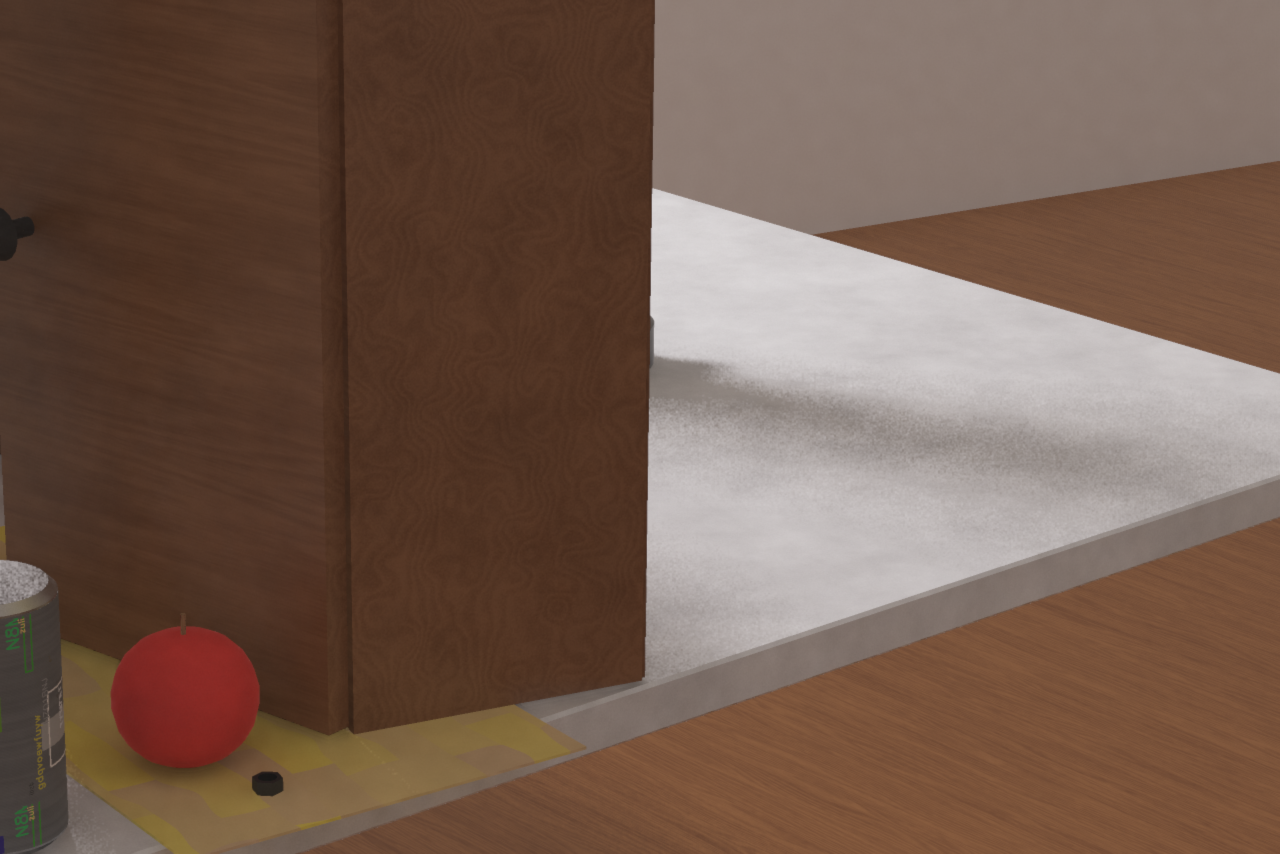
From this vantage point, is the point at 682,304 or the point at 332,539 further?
the point at 682,304

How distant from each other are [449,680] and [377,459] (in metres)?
0.126

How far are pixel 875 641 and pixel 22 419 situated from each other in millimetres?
469

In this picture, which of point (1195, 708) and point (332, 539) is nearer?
point (332, 539)

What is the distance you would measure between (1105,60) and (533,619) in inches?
177.03

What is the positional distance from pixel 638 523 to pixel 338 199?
0.241 metres

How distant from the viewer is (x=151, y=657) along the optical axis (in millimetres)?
1568

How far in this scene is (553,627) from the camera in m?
1.668

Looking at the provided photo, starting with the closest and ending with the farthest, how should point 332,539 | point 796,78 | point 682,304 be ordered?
point 332,539, point 682,304, point 796,78

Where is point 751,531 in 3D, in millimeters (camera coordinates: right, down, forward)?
(64, 60, 1916)

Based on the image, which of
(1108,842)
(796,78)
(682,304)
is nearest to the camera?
(682,304)

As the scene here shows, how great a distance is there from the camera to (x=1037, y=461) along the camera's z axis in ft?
6.690

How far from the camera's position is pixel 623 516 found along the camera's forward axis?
5.473 ft

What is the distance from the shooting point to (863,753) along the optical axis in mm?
3690

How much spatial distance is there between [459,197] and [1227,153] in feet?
15.802

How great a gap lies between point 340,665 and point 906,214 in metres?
4.308

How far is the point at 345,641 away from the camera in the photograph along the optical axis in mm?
1620

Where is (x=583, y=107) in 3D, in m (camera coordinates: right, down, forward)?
(-0.027, -0.152, 1.591)

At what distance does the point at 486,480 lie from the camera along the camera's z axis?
1626 mm

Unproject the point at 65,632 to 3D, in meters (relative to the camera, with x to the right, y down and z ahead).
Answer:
(-0.297, 0.106, 1.735)

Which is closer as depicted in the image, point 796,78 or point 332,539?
point 332,539

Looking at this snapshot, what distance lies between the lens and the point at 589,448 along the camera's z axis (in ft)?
5.405

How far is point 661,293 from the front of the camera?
2376 millimetres
